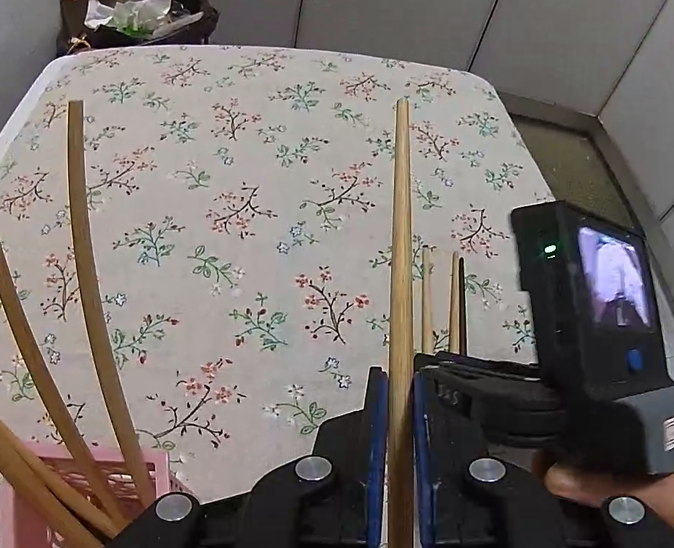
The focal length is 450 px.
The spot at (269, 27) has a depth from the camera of 85 centimeters.
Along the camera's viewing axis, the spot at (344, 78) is 46 centimeters out.
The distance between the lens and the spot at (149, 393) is 26 centimeters.
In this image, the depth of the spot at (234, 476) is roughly 24 centimeters.
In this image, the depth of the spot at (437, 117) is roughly 46 centimeters.
